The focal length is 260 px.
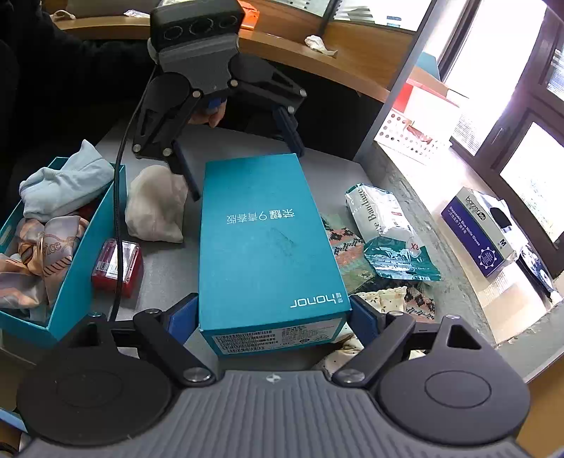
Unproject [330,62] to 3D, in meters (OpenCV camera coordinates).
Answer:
(0.106, -0.328, 0.415)

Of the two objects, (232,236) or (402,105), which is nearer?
(232,236)

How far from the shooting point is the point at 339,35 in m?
0.60

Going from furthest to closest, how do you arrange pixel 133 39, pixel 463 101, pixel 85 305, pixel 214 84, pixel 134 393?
pixel 463 101 → pixel 133 39 → pixel 214 84 → pixel 85 305 → pixel 134 393

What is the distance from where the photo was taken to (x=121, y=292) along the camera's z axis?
0.568 ft

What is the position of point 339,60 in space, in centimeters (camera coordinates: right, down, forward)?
(17.1, -45.7, 56.6)

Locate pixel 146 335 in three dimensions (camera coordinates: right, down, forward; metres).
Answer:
(-0.043, 0.034, 0.076)

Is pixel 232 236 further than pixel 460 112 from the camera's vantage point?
No

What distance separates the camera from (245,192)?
0.610 ft

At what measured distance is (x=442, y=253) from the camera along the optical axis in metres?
0.31

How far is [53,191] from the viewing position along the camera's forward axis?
5.41 inches

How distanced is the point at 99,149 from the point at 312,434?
1.233 ft

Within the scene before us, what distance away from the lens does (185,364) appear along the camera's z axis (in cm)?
6.0

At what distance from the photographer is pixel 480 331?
22.2cm

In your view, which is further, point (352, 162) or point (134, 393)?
point (352, 162)

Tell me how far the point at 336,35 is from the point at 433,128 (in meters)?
0.45

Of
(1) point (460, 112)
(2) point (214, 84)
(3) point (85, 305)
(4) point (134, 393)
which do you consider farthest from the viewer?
(1) point (460, 112)

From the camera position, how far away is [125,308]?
17.2 cm

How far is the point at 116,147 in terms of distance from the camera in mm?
298

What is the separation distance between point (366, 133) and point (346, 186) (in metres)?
0.14

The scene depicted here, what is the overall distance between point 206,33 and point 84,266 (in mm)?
225

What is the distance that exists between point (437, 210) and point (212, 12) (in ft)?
1.33

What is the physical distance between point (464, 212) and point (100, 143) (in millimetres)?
531
